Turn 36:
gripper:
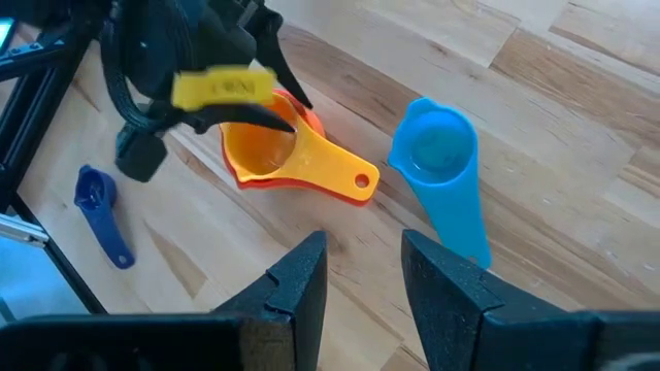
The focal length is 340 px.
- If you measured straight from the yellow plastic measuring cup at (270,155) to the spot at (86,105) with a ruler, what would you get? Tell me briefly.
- Roughly 34.8 centimeters.
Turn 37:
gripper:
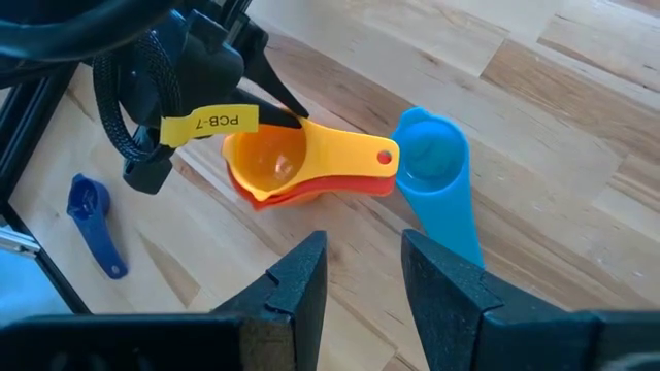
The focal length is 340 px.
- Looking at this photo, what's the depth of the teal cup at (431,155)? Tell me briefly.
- It's roughly 26.0 centimeters from the lens.
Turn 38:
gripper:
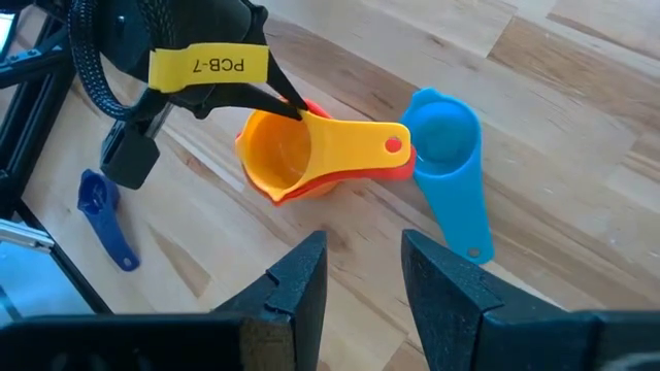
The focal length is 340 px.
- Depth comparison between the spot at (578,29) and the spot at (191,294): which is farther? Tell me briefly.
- It would be the spot at (191,294).
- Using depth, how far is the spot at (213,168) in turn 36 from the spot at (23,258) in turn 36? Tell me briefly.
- I'd say 36.4 centimeters.
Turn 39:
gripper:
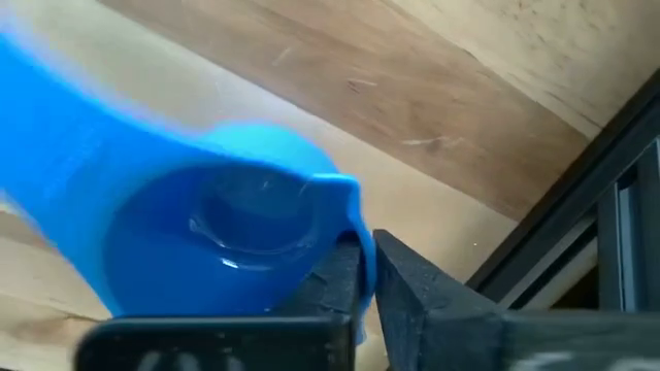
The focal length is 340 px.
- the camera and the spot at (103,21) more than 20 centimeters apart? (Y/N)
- N
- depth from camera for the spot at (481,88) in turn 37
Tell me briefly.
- Estimated at 27.3 centimeters.
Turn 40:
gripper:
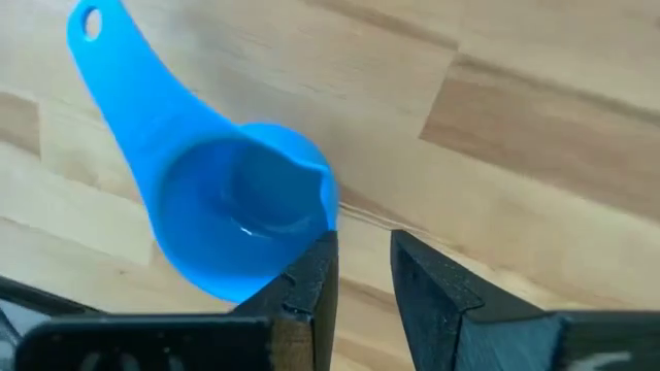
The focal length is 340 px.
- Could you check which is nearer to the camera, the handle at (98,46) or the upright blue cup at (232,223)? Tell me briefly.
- It's the handle.
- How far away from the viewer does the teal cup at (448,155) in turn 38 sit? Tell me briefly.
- I'd estimate 25.2 centimeters.
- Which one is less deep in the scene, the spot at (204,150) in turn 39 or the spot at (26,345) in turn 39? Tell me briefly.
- The spot at (204,150) in turn 39 is nearer.
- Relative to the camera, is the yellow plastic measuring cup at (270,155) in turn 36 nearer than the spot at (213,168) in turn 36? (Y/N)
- Y
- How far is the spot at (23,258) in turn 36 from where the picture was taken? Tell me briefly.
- Roughly 47.9 centimeters.
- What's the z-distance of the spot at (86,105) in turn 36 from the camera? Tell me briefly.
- Close to 45.3 centimeters.
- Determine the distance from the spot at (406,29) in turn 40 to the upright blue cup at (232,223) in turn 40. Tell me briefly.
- About 12.1 centimeters.
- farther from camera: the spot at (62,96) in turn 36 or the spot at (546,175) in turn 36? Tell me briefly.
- Farther: the spot at (62,96) in turn 36
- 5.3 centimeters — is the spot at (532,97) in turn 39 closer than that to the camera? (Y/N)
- N
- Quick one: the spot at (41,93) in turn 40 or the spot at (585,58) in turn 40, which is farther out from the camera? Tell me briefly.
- It would be the spot at (41,93) in turn 40.
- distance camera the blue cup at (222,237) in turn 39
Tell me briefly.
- The camera is 12.1 centimeters from the blue cup at (222,237) in turn 39.
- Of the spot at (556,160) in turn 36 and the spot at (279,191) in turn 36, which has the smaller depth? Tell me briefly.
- The spot at (556,160) in turn 36 is closest.
